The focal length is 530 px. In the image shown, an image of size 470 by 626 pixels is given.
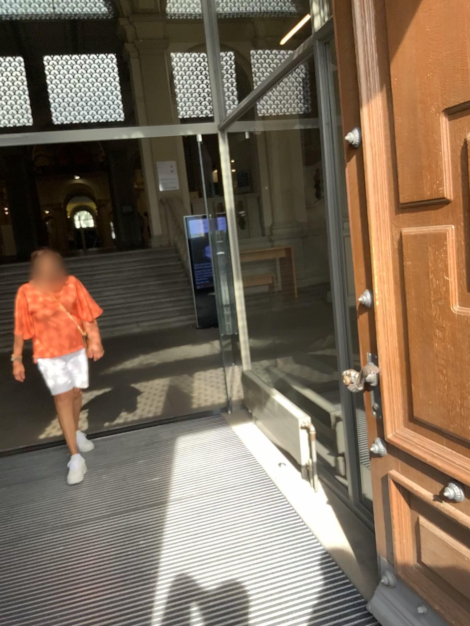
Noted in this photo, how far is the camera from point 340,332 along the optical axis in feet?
7.75

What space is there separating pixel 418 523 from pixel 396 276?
0.78 metres

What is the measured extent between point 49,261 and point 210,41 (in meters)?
2.12

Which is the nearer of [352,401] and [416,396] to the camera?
[416,396]

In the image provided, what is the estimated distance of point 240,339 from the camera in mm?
4473

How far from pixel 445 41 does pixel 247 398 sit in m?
3.73

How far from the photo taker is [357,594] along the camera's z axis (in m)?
2.12

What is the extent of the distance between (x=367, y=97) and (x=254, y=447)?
103 inches

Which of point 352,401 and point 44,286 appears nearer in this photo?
point 352,401

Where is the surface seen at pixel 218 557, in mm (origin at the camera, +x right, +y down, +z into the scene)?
(-75, 1179, 2467)

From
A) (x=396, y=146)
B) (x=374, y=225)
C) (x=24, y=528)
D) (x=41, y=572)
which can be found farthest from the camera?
(x=24, y=528)

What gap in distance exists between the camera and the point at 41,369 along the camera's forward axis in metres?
3.54

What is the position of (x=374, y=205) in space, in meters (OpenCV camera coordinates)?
(0.43, -0.31, 1.62)

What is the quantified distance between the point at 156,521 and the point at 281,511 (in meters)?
0.68

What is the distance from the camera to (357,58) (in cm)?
156

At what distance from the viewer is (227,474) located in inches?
130

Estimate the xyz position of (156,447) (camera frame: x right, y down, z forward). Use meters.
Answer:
(-0.57, 1.04, 3.85)

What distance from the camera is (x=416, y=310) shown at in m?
1.51

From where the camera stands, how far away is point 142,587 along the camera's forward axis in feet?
7.58

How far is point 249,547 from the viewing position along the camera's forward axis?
8.25ft

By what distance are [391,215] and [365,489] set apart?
5.39 ft

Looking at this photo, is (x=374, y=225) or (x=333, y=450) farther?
(x=333, y=450)

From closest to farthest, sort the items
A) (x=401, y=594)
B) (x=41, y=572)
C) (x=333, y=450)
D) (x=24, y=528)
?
1. (x=401, y=594)
2. (x=41, y=572)
3. (x=24, y=528)
4. (x=333, y=450)
